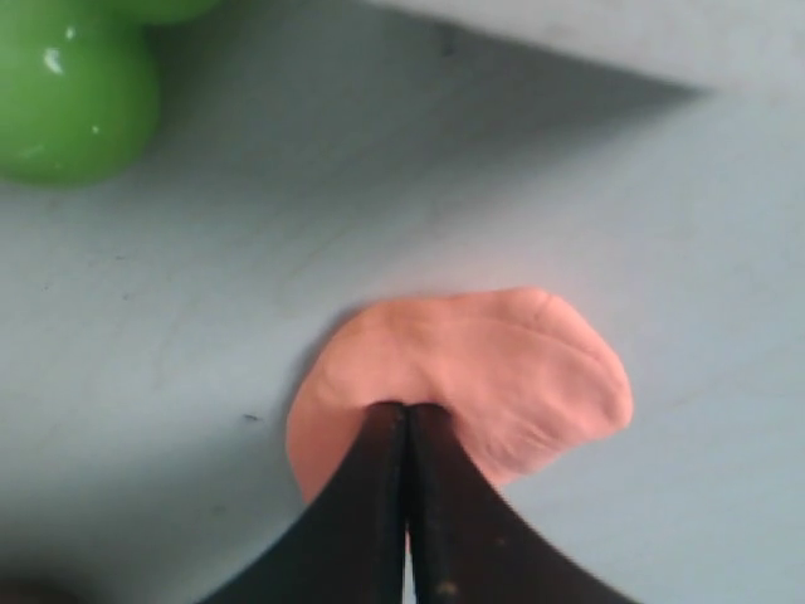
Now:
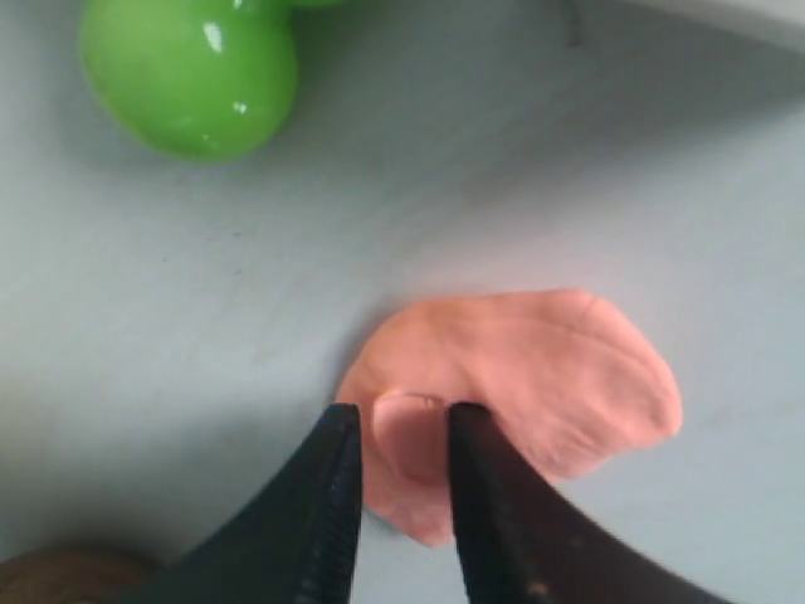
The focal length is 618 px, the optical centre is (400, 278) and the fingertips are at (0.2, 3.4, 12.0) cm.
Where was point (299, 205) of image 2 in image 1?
[185, 225]
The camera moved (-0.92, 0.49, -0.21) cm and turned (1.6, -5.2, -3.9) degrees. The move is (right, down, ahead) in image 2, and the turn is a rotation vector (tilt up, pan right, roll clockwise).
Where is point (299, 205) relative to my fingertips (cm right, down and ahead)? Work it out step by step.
In image 1: (185, 225)
Lens distortion: small
Corrected for the turn = (185, 225) rotated by (-1.6, 5.2, 3.9) degrees = (250, 231)
Disparity in x = 250 - 299 = -49 px
Pixels from centre = 250 - 400 = -150 px
Depth = (focal length · move right - pixels from centre · move ahead) / disparity = (618 · (-0.92) - (-150) · (-0.21)) / (-49) = (-568.56 - 31.5) / (-49) = -600.06 / (-49) = 12.2 cm
Right of the camera = (x - centre x) · depth / focal length = (299 - 400) · 12.2 / 618 = -2.0 cm
Down from the camera = (y - centre y) · depth / focal length = (205 - 278) · 12.2 / 618 = -1.4 cm
Offset = (right, down, depth) - fingertips = (-2.0, -1.4, 12.2) - (0.2, 3.4, 12.0) = (-2.2, -4.8, 0.2) cm
Between the fingers? no
